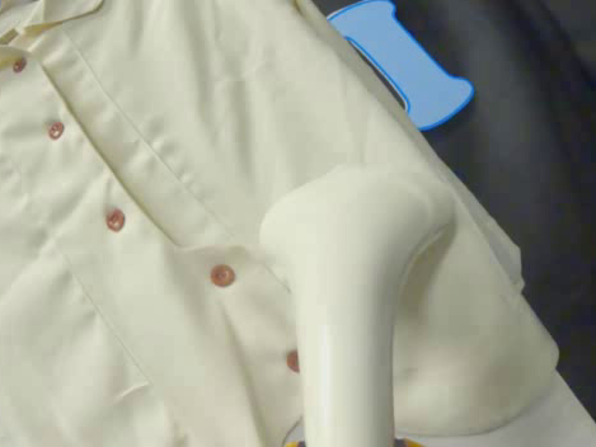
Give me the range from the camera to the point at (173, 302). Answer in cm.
Around 23 centimetres
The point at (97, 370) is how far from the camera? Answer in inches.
Around 9 inches
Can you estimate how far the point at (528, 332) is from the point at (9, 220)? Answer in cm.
Around 36 centimetres
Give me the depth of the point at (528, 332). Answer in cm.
Around 22 centimetres
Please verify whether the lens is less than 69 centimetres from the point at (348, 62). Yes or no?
Yes
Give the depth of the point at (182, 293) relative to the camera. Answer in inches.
Around 9 inches
